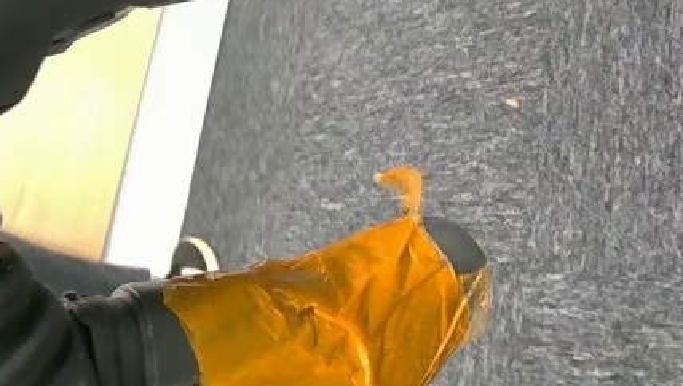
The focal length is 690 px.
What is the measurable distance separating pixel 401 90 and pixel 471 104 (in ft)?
0.39

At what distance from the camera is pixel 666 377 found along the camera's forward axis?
53.8 centimetres

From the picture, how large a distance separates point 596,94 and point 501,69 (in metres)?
0.13

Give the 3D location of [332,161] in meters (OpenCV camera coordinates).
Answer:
(-0.008, -0.043, 0.934)

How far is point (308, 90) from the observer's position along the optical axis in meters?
1.00

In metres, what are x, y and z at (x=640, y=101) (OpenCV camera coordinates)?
(0.269, -0.082, 0.586)

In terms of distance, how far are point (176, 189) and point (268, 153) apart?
0.24 meters

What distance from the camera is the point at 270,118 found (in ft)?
3.51

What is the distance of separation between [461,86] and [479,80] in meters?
0.03

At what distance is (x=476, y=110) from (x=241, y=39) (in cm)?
55.7

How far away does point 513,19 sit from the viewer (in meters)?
0.72

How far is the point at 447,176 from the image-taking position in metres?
0.77

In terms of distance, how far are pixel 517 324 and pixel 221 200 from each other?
610 millimetres

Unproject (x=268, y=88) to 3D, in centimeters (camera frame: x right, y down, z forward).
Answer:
(-10.7, -16.2, 108.7)

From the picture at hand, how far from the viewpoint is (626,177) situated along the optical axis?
58.9cm

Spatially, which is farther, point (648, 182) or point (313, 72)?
point (313, 72)

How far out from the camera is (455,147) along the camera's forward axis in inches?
30.09

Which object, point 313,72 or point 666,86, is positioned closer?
point 666,86

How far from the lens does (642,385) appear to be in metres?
0.55

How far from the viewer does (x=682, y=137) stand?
0.55 m
